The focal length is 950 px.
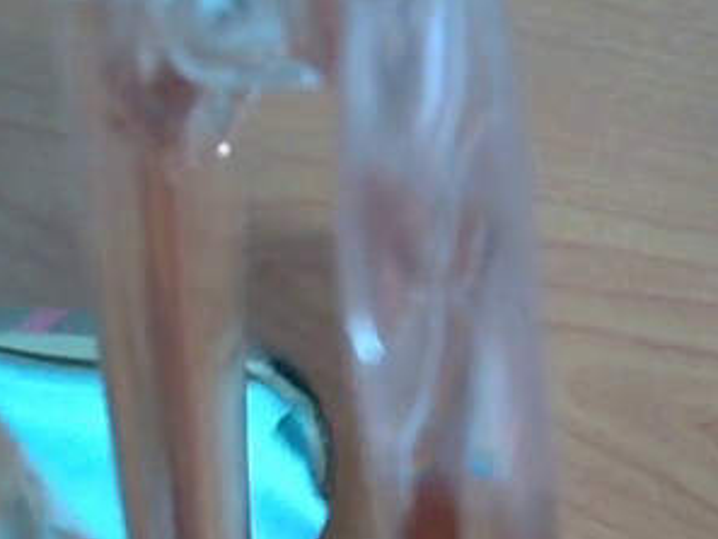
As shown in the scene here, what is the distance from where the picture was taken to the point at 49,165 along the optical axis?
0.323 metres

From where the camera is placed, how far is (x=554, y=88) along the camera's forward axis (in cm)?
26.8

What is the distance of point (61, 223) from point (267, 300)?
0.261ft

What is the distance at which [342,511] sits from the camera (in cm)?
24.9

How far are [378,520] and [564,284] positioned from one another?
0.079 metres

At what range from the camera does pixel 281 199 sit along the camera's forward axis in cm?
28.7

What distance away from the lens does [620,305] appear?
0.241m

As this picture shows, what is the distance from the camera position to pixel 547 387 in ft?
0.774

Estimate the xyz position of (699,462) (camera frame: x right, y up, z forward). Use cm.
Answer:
(8.3, -4.7, 22.1)

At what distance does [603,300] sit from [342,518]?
0.090 metres

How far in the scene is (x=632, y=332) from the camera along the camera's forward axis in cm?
23.8

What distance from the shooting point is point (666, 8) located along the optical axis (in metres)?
0.264

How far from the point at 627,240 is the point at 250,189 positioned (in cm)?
11.4

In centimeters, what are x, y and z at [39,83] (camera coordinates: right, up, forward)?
(-10.6, 6.2, 33.5)

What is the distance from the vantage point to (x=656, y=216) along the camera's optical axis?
9.68 inches

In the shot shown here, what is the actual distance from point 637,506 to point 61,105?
22.6cm

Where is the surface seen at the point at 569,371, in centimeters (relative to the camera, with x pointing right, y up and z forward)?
(5.5, -2.6, 24.0)
